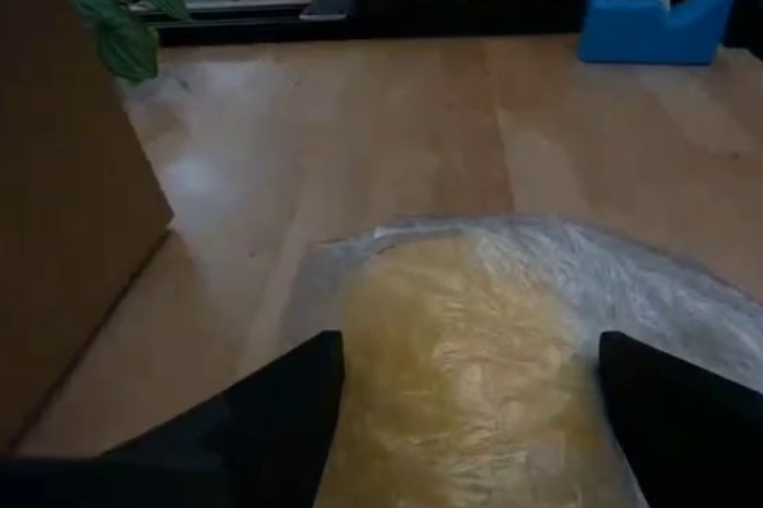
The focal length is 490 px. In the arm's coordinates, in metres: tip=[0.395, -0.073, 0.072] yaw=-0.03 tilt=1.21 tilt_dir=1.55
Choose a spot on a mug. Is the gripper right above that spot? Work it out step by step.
Mug: at (464, 386)
Going straight down, the gripper lands at: (468, 353)
Offset right in the image ~ -0.002 m
Offset up in the image ~ -0.010 m
Image right, in the arm's axes = (cos(yaw), sin(yaw)) = (cos(-0.03), sin(-0.03)) = (1.000, -0.030)
Image up, in the arm's axes = (-sin(yaw), cos(yaw)) = (0.030, 1.000)
Move = offset right * image right + offset up * image up = -0.002 * (1.000, -0.030) + (-0.010) * (0.030, 1.000) = (-0.002, -0.010) m
Goal = tip + move = (0.395, -0.073) + (-0.002, -0.010) = (0.393, -0.083) m
Length of the move = sqrt((-0.002)**2 + (-0.010)**2) = 0.010 m
Lined up (within 0.02 m)? 0.010 < 0.02, so yes
